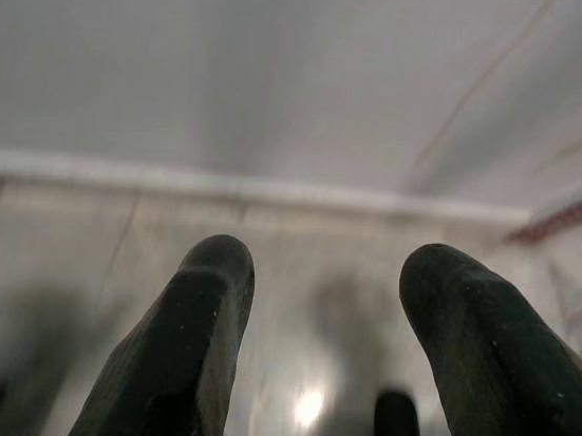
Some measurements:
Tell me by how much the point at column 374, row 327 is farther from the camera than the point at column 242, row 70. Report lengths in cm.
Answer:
27.0 cm
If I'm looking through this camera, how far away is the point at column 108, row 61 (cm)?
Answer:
39.9 cm
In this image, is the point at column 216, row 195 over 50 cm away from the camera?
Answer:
yes
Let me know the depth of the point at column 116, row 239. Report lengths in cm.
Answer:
65.9 cm
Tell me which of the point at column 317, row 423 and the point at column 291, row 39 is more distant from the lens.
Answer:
the point at column 317, row 423
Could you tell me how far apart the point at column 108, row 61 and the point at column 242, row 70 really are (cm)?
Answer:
12.5 cm
